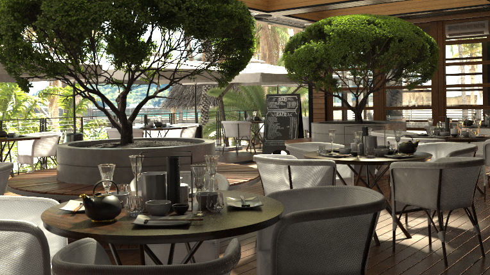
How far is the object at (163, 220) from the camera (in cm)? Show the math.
Edges: (134, 220), (202, 220)
Actual span ≈ 28.8 cm
Span in pixels = 202 − 134 = 68 px
Focal length ≈ 570 px
Distance from the camera = focal length × actual span / span in pixels = 570 × 28.8 / 68 = 241.4 cm
